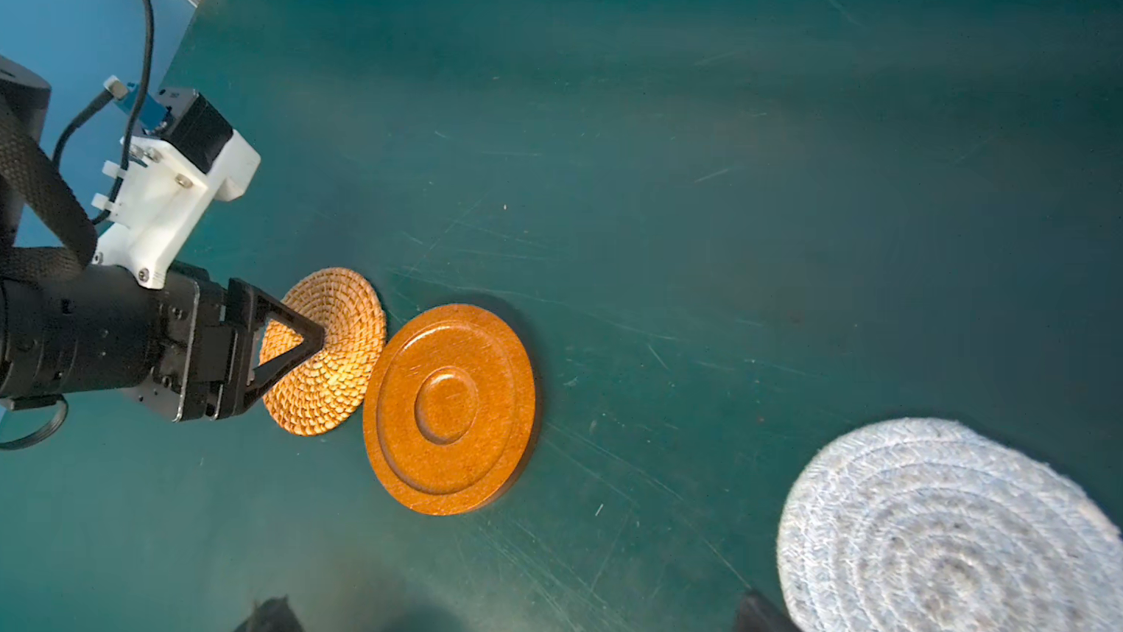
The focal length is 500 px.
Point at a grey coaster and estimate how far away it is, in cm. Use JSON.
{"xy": [962, 579], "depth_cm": 18.0}
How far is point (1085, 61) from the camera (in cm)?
20.4
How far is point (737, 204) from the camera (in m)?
0.25
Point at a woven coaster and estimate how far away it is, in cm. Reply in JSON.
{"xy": [319, 391], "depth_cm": 32.3}
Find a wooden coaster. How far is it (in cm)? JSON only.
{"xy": [451, 395], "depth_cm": 28.2}
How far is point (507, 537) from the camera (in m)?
0.25
